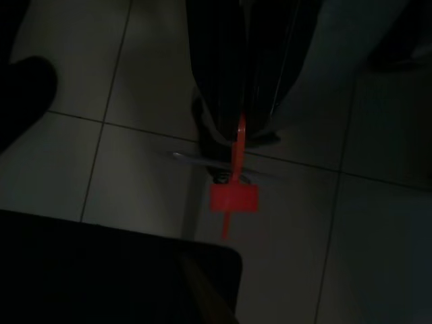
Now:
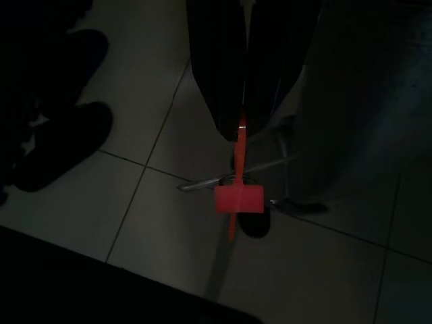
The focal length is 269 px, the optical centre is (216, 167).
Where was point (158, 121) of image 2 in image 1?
[109, 72]
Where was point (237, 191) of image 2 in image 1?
moved
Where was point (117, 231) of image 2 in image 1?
[86, 191]
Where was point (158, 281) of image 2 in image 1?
[136, 231]
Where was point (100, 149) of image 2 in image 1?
[50, 110]
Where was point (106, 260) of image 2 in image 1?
[81, 220]
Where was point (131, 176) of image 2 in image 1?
[90, 135]
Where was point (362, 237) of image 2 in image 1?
[318, 166]
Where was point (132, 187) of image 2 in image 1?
[93, 146]
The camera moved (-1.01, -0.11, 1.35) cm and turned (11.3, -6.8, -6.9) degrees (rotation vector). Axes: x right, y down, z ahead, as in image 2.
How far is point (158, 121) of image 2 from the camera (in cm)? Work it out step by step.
Same point in image 1: (109, 72)
Lens distortion: small
Corrected for the turn = (109, 72) rotated by (-11.3, 6.8, 6.9) degrees = (157, 122)
Shift in x = 157 - 158 = -1 px, too small to triangulate
Depth by eye: about 70.7 cm
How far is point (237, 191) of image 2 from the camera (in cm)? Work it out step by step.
Same point in image 1: it moved, so can't triangulate
Depth by eye: about 11.3 cm
